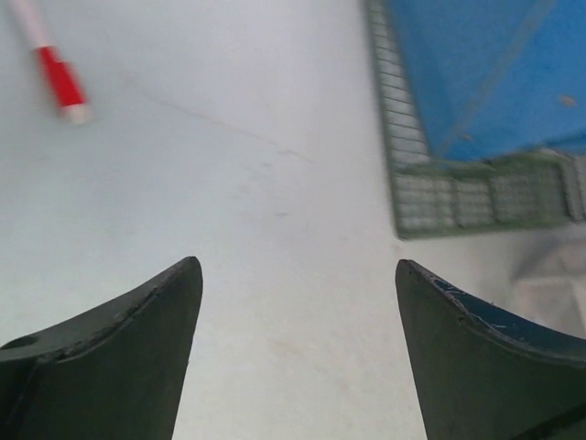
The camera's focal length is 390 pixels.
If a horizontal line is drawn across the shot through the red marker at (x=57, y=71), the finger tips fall below it.
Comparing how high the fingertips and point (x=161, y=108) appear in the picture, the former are lower.
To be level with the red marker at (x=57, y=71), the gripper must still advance 0.108 meters.
